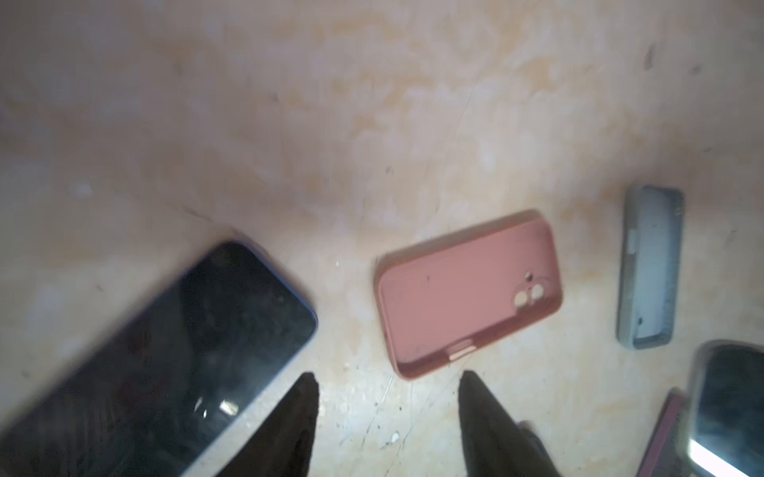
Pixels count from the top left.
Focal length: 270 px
Determine the physical width of the pink case.
(A) 8.7 cm (B) 4.7 cm (C) 2.6 cm (D) 16.1 cm
Answer:
(A) 8.7 cm
the pink case vs the blue-edged dark phone, which is further away
(A) the pink case (B) the blue-edged dark phone
Answer:
(A) the pink case
